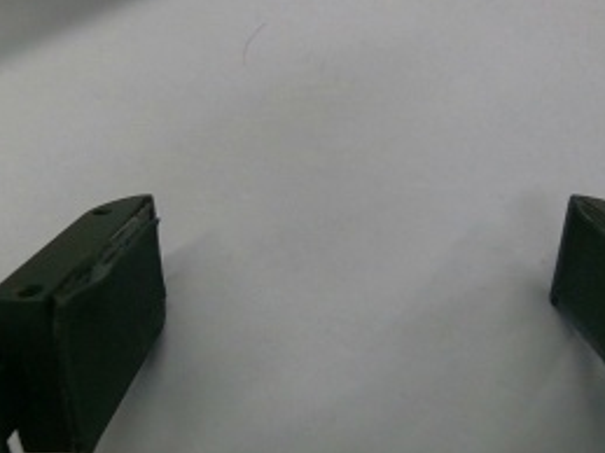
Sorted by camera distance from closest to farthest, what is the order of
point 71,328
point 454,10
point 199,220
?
point 71,328
point 199,220
point 454,10

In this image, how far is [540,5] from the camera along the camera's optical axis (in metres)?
0.139

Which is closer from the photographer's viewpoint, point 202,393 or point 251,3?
point 202,393

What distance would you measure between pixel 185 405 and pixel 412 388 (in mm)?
43

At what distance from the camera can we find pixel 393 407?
3.70 inches

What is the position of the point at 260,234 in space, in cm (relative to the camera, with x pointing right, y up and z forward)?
(-0.9, -0.2, 11.1)

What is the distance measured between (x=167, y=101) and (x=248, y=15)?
0.115 feet

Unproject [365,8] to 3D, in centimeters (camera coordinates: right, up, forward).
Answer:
(1.8, 6.0, 14.0)

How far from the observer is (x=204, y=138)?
0.122 meters

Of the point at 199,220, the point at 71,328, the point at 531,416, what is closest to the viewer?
the point at 71,328

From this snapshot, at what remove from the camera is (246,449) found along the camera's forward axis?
0.092 metres

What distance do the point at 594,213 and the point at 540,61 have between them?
0.069 metres

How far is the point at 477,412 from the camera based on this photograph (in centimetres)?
9.3

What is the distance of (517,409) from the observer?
0.305 ft

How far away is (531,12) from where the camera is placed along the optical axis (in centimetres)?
13.8

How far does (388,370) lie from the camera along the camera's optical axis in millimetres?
97

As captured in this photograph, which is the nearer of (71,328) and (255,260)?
(71,328)

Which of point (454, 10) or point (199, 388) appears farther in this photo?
point (454, 10)

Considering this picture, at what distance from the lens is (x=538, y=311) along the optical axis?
0.101m

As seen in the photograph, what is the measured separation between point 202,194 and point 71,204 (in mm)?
29

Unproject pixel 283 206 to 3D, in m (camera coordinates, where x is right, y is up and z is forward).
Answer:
(-0.004, 0.004, 0.114)

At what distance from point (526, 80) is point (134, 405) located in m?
0.118

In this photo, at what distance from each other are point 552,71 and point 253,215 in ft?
0.283
